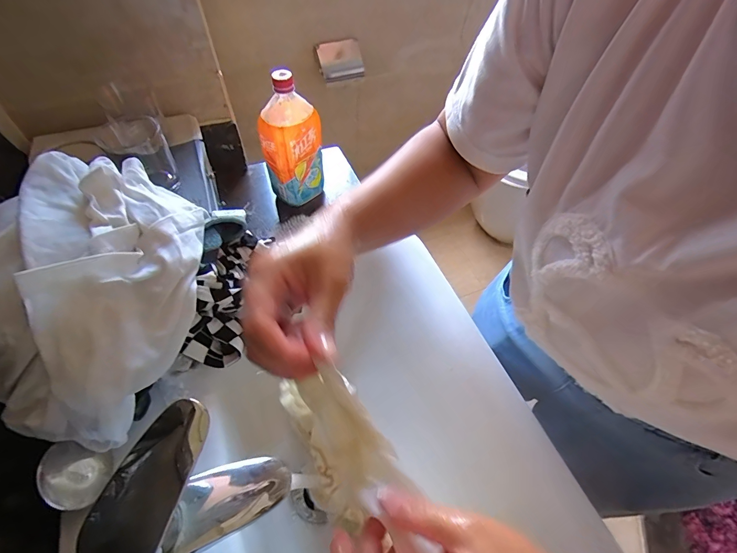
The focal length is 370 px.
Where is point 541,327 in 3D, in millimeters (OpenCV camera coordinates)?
(139, 41, 294)

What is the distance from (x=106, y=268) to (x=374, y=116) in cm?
122.7

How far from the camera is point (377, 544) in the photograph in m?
0.228

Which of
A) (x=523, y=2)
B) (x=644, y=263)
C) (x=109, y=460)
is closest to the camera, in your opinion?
(x=644, y=263)

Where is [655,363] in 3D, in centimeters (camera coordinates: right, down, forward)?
(16.9, 5.1, 21.5)

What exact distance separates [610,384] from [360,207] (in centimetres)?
22.0

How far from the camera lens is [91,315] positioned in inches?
10.99

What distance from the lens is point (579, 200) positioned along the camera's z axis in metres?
0.240

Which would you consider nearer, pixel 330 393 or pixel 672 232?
pixel 672 232

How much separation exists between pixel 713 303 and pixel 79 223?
0.440 meters

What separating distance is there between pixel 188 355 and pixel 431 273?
0.291 meters

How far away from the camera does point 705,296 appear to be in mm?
189

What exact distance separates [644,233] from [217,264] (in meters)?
0.385

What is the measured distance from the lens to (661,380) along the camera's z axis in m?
0.217

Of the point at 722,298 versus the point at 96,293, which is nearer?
the point at 722,298

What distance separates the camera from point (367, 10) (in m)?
1.079

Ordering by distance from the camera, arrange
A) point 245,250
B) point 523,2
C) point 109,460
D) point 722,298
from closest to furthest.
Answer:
1. point 722,298
2. point 523,2
3. point 109,460
4. point 245,250

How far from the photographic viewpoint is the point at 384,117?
1375 mm

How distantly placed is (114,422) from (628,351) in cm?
38.4

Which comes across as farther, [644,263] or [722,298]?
[644,263]

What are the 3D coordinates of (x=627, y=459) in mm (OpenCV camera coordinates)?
(261, 185, 369)

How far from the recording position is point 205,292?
37.2 centimetres

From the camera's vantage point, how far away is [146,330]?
306mm
